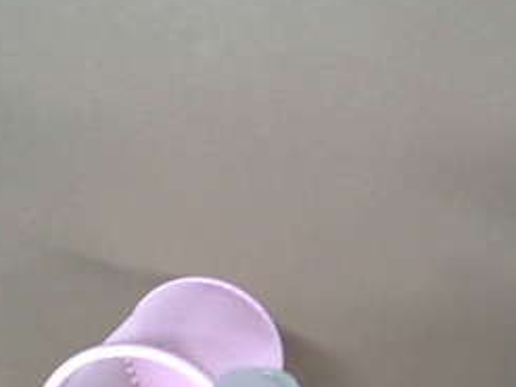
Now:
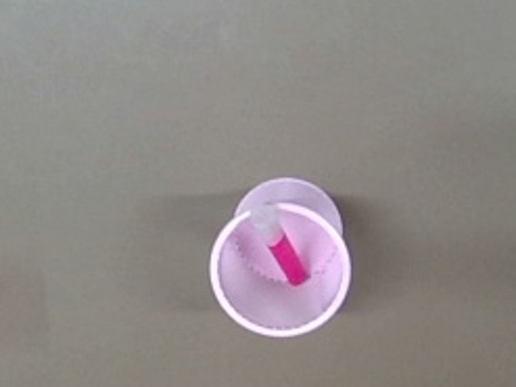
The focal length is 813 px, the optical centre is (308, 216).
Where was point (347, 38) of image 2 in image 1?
[377, 121]
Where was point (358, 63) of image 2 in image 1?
[379, 161]
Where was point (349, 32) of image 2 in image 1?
[383, 113]
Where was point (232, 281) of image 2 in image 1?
out of view
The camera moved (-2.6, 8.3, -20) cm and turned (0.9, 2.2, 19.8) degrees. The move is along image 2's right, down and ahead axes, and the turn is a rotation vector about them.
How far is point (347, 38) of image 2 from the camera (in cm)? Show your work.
In image 1: (377, 121)
Lens distortion: small
With the camera's turn undone = (377, 121) rotated by (-0.9, -2.2, -19.8) degrees = (312, 121)
Parallax in y = 121 - 38 = 83 px
Pixels from centre = 121 - 216 = -95 px
Depth = (focal length · move down - pixels from centre · move ahead) / parallax = (813 · 8.3 - (-95) · (-20)) / 83 = (6747.9 - 1900) / 83 = 4847.9 / 83 = 58.4 cm
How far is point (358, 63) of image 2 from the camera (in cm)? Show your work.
In image 1: (379, 161)
Lens distortion: small
With the camera's turn undone = (379, 161) rotated by (-0.9, -2.2, -19.8) degrees = (328, 158)
Parallax in y = 158 - 63 = 95 px
Pixels from centre = 158 - 216 = -58 px
Depth = (focal length · move down - pixels from centre · move ahead) / parallax = (813 · 8.3 - (-58) · (-20)) / 95 = (6747.9 - 1160) / 95 = 5587.9 / 95 = 58.8 cm
